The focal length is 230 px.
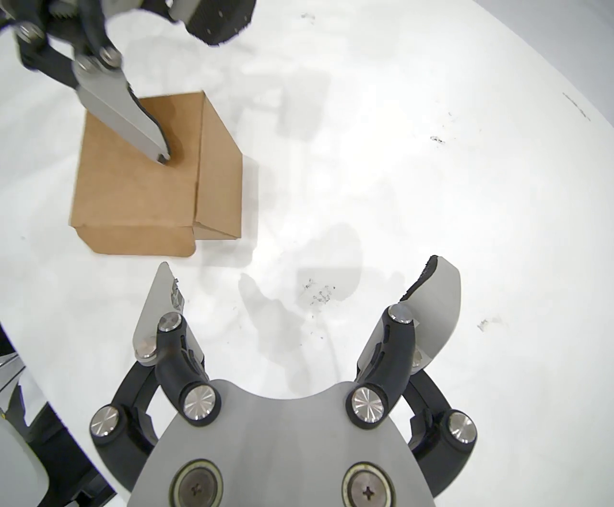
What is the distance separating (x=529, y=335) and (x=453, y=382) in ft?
0.249

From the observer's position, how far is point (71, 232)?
0.221 m

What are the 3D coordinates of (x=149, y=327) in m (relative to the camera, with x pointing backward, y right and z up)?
(-0.084, -0.053, -0.030)

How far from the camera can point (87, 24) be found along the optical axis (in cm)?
8.7

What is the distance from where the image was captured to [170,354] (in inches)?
2.82

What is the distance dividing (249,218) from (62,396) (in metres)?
0.256

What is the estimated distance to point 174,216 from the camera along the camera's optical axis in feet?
0.403

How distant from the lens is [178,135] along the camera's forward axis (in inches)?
5.11

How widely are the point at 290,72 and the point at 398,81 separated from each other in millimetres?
100

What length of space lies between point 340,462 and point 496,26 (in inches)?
14.00

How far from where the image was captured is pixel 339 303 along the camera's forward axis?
7.58 inches

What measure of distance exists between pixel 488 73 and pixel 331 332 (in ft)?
0.908

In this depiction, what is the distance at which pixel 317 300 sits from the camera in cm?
19.5

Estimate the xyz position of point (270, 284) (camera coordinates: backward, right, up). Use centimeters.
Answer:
(-19.9, -2.2, -3.3)

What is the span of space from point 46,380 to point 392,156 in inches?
15.60

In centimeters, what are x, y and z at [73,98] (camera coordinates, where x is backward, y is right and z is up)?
(-23.3, -24.0, 16.1)

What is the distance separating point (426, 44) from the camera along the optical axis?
0.200 meters

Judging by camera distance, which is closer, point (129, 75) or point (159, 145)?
point (159, 145)

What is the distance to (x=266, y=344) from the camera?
0.196 metres

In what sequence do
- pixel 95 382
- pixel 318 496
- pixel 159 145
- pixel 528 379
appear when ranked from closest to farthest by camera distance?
pixel 318 496 < pixel 159 145 < pixel 528 379 < pixel 95 382

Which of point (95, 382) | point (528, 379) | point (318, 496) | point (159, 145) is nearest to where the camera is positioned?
point (318, 496)

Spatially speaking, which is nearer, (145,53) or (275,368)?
(275,368)

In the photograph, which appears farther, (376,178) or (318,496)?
(376,178)
